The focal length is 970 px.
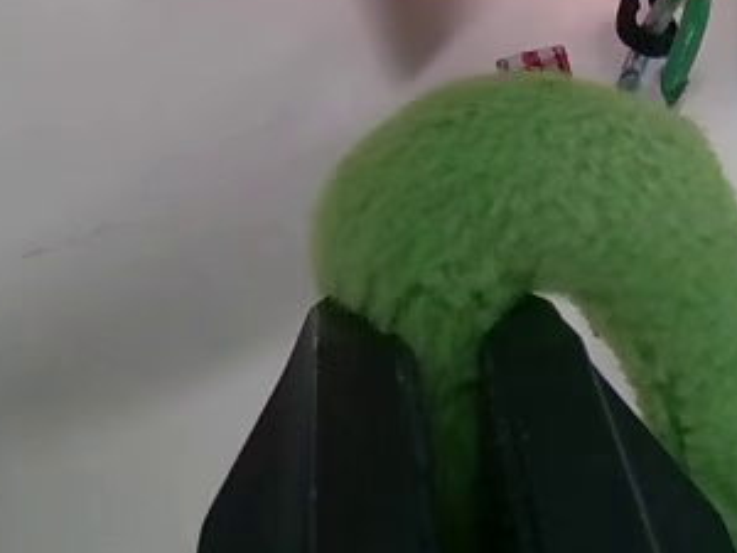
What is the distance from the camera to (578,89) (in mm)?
87

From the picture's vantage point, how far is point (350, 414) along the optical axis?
0.070 metres

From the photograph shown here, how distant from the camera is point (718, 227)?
0.285 ft

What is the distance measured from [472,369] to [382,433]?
1.3 centimetres

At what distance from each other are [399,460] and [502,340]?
1.6 cm

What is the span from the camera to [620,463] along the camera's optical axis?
0.069 meters

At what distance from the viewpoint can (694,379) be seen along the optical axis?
0.085 m

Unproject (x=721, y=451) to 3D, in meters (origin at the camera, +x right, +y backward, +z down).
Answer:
(0.030, -0.085, 0.015)

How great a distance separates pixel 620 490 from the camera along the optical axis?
0.067 meters

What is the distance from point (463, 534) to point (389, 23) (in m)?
0.124

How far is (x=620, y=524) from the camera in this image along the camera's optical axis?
6.5 cm

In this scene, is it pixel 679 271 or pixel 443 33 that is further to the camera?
pixel 443 33

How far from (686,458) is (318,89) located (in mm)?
105

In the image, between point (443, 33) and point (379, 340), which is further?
point (443, 33)

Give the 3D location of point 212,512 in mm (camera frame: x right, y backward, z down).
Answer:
(-11, -68, 16)

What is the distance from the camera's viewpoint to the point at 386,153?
83mm

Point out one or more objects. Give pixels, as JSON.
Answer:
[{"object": "fuzzy green ring", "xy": [632, 293]}]
